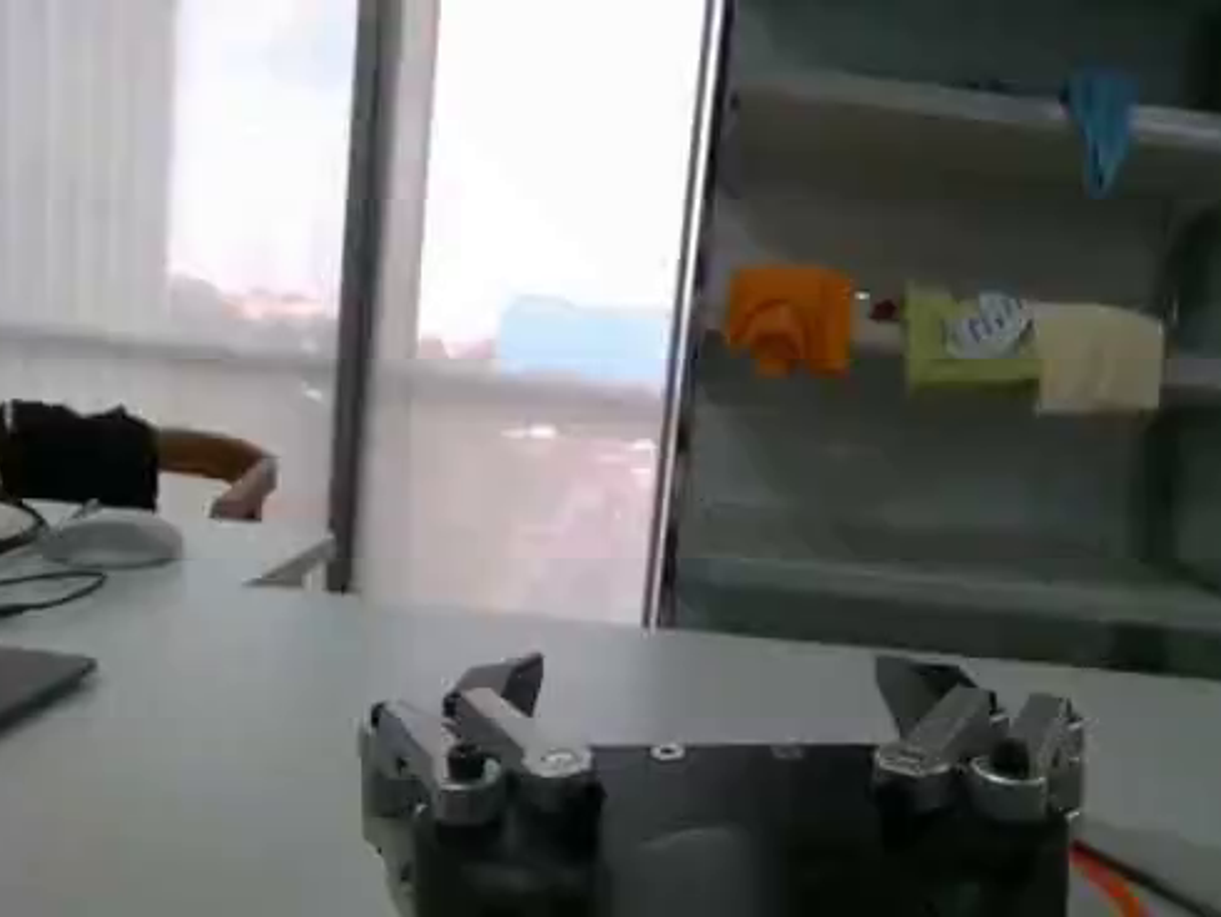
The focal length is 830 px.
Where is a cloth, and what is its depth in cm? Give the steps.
Pixel: (791, 297)
Endpoints: (728, 321), (848, 321)
Size in the image = 848 - 728 = 120 px
Actual size ≈ 16.9 cm
Distance = focal length · actual size / size in the image = 830 · 16.9 / 120 = 116.9 cm
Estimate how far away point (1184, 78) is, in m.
1.519
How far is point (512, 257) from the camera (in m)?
1.749
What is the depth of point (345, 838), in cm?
34.4
